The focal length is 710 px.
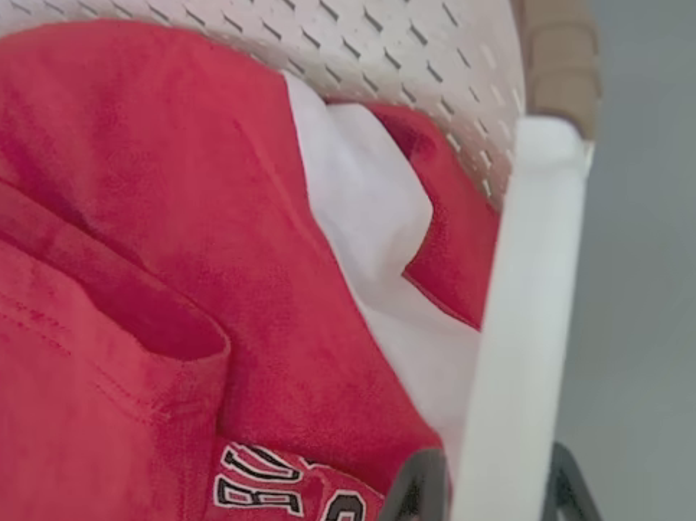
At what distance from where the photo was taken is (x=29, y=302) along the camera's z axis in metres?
0.176

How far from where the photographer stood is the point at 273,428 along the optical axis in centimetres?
17.0

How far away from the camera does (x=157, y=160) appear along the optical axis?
0.598ft

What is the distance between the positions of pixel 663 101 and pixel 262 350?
14.8cm

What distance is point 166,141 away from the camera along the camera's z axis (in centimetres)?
18.1

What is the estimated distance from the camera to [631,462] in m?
0.204

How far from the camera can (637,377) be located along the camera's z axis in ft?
0.689

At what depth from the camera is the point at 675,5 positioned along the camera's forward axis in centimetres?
22.8

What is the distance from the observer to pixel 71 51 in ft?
0.620

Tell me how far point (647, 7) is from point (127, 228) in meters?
0.171

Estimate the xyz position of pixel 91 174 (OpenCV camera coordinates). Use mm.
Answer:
(-60, -19, 185)

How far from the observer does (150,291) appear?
6.93 inches

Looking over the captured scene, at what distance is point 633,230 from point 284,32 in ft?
0.382

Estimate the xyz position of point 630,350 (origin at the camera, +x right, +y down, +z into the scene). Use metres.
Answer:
(0.089, 0.027, 0.212)

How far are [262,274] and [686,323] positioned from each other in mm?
130

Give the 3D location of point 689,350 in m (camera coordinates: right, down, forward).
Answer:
(0.106, 0.026, 0.205)
